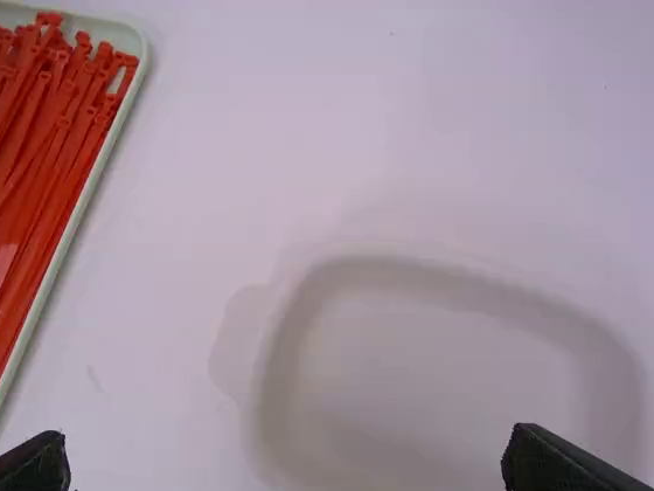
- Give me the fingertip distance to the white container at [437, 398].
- 18.8 centimeters.
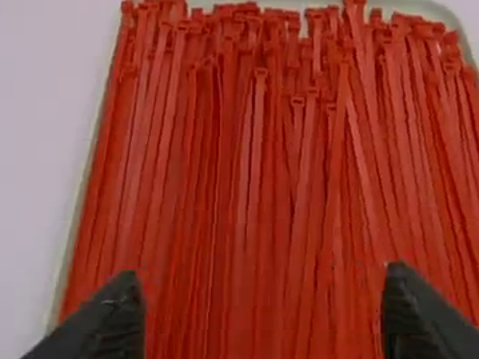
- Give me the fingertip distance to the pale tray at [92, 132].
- 24.5 centimeters.
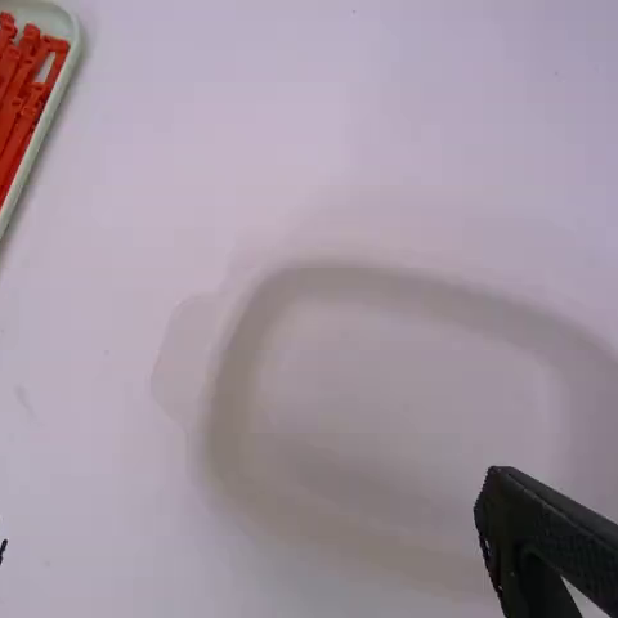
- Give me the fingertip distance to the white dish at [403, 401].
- 18.6 centimeters.
